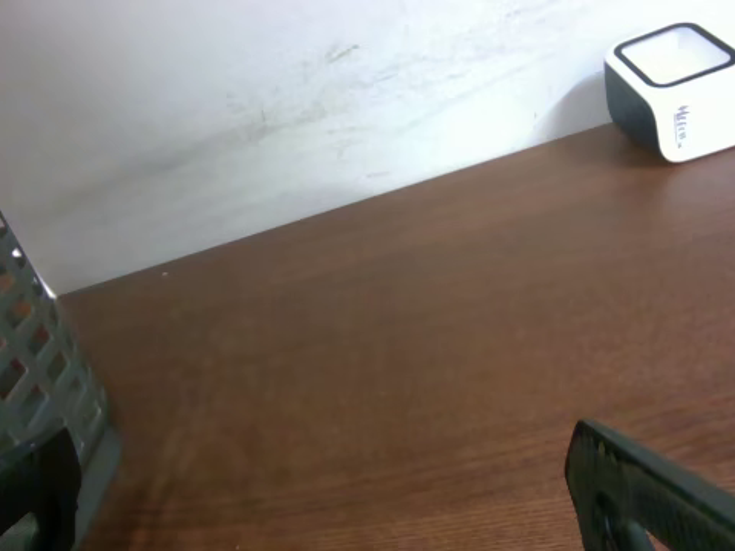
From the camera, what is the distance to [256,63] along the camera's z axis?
0.55m

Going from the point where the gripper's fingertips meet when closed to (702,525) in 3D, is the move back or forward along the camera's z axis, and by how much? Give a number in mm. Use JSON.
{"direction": "back", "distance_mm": 28}

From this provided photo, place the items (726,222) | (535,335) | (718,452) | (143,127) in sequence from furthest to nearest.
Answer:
(143,127), (726,222), (535,335), (718,452)

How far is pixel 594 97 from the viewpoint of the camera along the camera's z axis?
565mm

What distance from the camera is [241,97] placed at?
1.853 ft

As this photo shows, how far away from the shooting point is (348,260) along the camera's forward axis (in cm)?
50.3

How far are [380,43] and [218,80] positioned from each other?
187 millimetres

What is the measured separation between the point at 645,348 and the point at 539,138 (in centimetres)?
34.9

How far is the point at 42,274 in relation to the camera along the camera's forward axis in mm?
693

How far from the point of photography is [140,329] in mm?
525

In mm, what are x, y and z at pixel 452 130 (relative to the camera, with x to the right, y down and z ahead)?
(97, -167, 584)

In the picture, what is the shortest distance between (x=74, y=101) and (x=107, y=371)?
332mm

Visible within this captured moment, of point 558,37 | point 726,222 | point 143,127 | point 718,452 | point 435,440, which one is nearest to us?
point 718,452

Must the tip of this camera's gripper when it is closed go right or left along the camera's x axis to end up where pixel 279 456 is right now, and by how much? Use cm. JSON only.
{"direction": "left", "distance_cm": 4.9}

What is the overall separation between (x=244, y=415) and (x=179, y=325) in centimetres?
18.6

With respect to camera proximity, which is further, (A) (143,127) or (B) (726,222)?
(A) (143,127)

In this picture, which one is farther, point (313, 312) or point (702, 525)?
point (313, 312)

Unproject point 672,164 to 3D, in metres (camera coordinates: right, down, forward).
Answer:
(0.269, -0.098, 0.460)

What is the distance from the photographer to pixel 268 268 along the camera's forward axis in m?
0.55

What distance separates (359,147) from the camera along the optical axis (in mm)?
595

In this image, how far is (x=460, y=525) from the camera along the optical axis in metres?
0.25

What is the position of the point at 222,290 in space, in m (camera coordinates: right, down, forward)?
(-0.161, 0.016, 0.542)

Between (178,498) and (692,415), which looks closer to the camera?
(692,415)

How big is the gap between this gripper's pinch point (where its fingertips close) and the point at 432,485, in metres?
0.20

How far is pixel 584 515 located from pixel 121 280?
0.69m

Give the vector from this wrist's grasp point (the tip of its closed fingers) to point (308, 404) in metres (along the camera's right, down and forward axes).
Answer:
(-0.033, 0.058, 0.254)

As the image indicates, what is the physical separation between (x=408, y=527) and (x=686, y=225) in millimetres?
299
